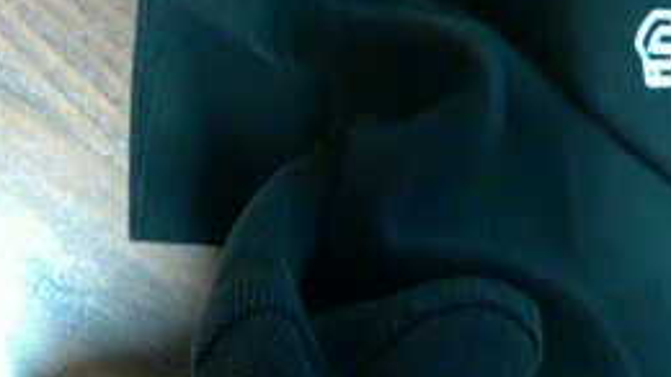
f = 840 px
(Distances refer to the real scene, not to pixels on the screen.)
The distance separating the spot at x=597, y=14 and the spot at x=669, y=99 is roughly 4 centimeters.
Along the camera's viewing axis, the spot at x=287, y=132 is 25 centimeters out.
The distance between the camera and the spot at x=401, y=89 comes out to 24 centimeters.
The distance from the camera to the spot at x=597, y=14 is 26 centimeters.
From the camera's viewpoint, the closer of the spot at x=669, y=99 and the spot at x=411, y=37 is the spot at x=411, y=37.
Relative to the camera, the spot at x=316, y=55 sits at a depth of 24 centimeters.
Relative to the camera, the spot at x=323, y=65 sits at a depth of 24 centimeters.
